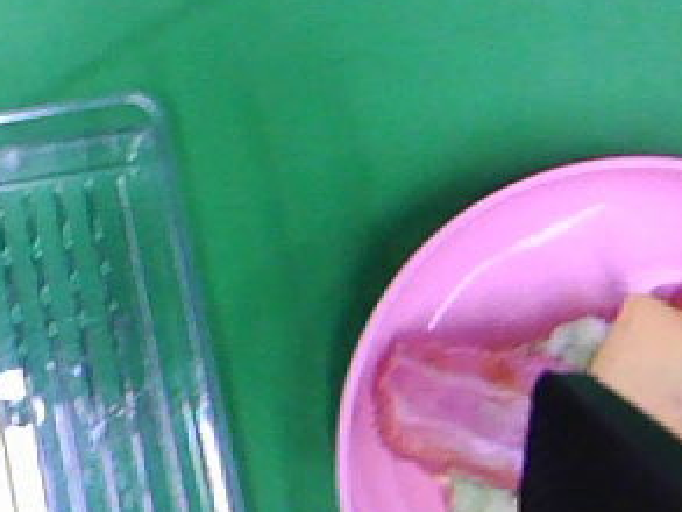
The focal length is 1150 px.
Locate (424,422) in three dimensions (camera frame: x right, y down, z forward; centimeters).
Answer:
(2.7, 5.4, 39.0)

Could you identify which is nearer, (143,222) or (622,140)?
(143,222)

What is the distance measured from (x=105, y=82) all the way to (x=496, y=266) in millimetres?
152

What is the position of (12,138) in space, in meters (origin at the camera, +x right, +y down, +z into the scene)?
(-0.115, -0.041, 0.393)

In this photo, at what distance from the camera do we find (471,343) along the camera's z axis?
0.414 m

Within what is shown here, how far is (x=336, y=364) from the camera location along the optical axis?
41.2cm

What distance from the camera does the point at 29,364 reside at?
393 millimetres

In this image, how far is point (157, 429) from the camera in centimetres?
39.9

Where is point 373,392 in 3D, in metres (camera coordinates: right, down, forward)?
(0.010, 0.045, 0.395)

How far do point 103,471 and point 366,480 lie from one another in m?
0.089

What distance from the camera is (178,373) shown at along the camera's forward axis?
0.401 meters

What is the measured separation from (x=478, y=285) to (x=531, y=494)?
0.290 metres

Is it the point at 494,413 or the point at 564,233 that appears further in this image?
the point at 564,233

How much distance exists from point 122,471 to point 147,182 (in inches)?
3.94

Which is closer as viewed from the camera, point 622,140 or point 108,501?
point 108,501

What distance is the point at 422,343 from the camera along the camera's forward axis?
0.408 m

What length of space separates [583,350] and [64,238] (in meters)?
0.179

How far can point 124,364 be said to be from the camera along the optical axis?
0.398m

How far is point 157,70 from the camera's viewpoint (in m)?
0.404

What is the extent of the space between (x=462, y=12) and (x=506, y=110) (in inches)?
1.54

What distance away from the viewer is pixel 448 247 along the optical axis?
1.295ft
